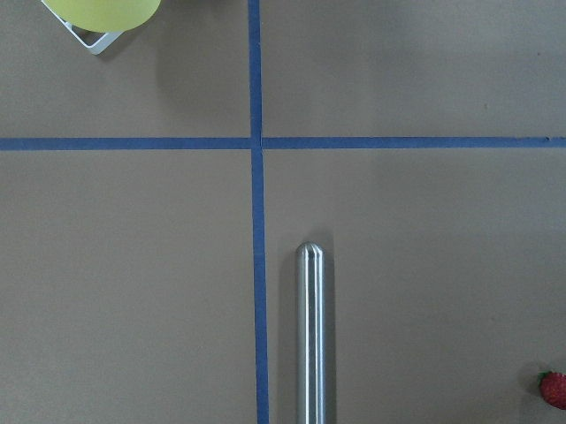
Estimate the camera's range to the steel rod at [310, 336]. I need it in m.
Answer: Roughly 0.344 m.
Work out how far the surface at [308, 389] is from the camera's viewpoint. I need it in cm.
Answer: Roughly 34.3 cm from the viewpoint.
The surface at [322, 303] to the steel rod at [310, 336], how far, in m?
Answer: About 0.029 m.
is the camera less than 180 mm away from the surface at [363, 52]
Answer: nope
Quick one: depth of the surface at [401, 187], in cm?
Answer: 36.0 cm from the camera.
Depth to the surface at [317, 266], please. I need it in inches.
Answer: 13.5 in.
